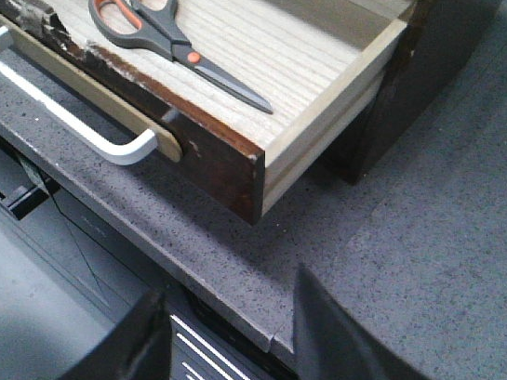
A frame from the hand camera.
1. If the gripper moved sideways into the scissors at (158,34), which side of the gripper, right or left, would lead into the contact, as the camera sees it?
left
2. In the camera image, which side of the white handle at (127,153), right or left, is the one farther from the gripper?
left
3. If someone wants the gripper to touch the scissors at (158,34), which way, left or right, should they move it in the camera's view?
left
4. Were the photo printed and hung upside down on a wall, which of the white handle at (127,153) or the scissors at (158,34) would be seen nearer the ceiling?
the white handle
